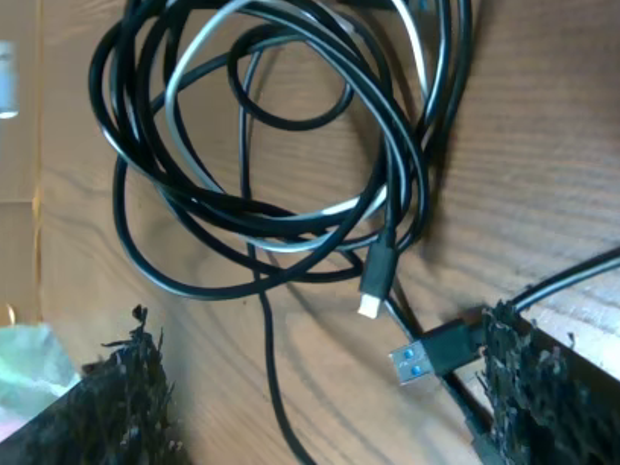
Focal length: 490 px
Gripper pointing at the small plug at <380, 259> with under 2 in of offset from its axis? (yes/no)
Yes
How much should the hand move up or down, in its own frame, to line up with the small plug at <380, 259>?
1.1 in down
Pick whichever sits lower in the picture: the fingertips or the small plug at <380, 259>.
The fingertips
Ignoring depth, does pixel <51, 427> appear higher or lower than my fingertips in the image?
Lower
